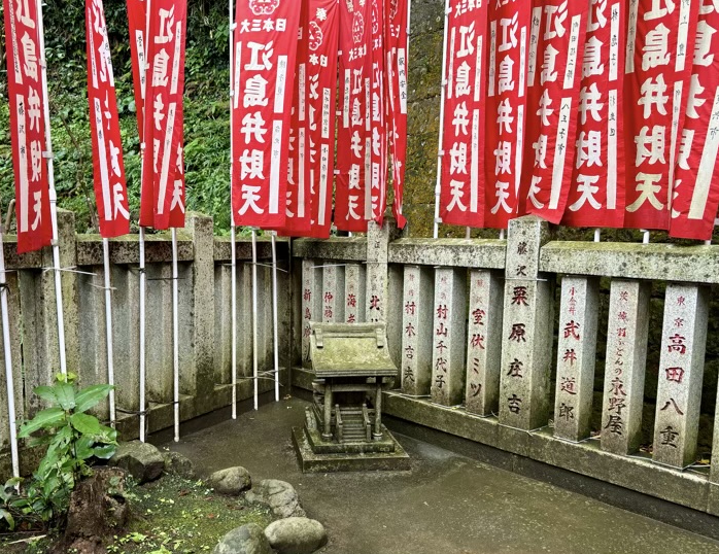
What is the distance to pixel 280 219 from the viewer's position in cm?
600

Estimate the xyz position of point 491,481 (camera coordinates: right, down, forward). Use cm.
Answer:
(134, 208, 527)

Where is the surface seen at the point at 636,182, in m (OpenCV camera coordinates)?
(2.50, -0.85, 4.69)

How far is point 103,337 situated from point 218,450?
1789 millimetres

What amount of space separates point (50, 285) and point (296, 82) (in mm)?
3600

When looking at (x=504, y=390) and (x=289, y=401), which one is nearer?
(x=504, y=390)

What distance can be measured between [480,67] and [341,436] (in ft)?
13.6

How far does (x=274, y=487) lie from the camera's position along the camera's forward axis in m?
4.59

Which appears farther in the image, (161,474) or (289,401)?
(289,401)

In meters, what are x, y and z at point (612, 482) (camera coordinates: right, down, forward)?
(2.31, 1.88, 4.75)

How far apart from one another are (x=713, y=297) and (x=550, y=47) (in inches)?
130

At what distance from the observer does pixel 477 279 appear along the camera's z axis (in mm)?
5731

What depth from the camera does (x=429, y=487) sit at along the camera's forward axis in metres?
5.11

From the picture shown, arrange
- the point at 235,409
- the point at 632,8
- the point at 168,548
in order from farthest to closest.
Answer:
the point at 235,409 > the point at 632,8 > the point at 168,548

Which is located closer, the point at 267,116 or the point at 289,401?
the point at 267,116

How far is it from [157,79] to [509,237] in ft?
13.2

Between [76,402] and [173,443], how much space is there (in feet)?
7.76

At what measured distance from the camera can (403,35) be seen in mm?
6160

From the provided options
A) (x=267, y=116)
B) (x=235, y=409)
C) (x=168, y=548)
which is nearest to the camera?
(x=168, y=548)

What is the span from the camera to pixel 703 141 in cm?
417

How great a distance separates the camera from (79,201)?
12.3m

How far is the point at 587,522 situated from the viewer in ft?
14.8

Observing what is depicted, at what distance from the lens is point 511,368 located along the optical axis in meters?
5.40
